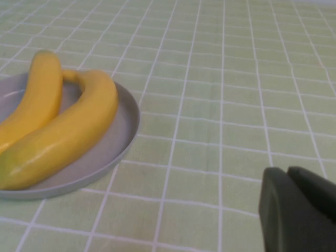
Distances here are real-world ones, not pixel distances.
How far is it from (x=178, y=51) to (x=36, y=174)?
1.066 ft

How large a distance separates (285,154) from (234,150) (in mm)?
53

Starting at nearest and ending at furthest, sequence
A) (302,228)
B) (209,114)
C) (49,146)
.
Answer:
(302,228)
(49,146)
(209,114)

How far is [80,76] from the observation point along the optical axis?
377 millimetres

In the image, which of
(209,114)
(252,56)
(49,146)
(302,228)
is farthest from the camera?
(252,56)

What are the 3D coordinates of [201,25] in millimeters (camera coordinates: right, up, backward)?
(65, 202, -604)

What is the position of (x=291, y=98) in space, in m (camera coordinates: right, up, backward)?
(0.166, 0.046, -0.428)

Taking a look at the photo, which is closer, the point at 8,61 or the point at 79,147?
the point at 79,147

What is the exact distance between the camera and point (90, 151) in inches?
12.58

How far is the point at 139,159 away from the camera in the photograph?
0.32 metres

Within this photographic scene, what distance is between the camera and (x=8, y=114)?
35.6 centimetres

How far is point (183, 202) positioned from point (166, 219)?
0.92 inches

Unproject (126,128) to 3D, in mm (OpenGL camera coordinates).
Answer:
(-45, 4, -348)

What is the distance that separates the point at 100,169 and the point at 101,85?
10.5cm

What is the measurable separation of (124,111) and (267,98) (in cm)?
19.2

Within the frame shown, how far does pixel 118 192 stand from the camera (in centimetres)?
28.6

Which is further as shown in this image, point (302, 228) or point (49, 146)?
point (49, 146)

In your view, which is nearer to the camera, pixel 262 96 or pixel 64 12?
pixel 262 96

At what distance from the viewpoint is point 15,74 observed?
430 mm

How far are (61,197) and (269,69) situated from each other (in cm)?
36.0

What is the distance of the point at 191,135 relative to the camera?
0.35 meters

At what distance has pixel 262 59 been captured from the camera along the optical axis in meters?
0.51

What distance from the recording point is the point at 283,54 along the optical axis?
1.746 feet
